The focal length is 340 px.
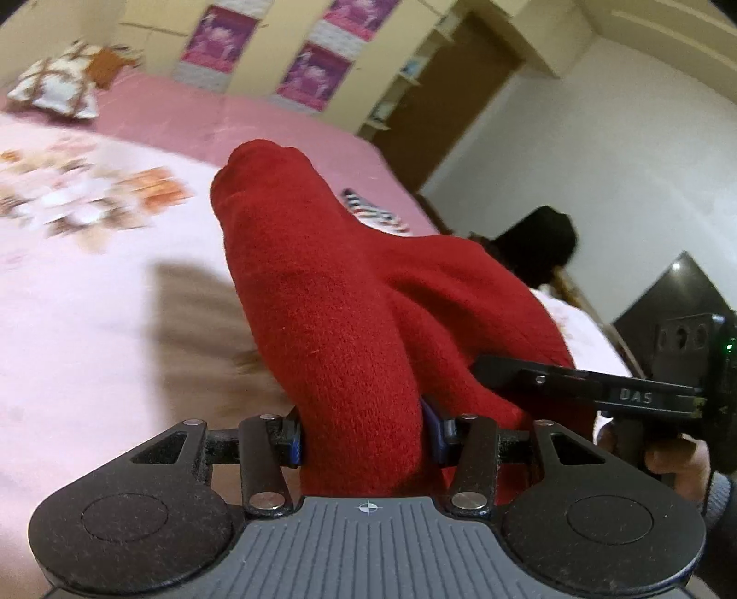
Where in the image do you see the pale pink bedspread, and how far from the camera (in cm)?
(83, 314), 19.7 cm

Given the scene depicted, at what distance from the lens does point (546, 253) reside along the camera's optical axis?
7.666ft

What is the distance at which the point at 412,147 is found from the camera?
318.8cm

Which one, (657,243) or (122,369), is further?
(657,243)

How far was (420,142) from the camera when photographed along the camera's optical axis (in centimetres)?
316.1

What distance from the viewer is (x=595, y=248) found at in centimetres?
211.6

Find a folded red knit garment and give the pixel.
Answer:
(341, 295)

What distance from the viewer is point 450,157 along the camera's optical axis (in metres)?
3.39

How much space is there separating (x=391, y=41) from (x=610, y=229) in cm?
211.6

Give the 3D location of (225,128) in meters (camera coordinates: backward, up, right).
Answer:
(-1.190, 0.809, -0.600)

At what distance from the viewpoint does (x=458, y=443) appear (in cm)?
10.3

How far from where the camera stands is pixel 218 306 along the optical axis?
29.1 cm

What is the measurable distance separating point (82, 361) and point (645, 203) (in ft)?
9.23

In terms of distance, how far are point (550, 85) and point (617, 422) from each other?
3.59 metres

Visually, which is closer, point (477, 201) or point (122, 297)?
point (122, 297)

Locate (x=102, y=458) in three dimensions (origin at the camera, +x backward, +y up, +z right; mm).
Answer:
(-152, -84, -163)

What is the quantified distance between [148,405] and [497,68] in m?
3.82

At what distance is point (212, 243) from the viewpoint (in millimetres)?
337

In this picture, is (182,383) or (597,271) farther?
(597,271)
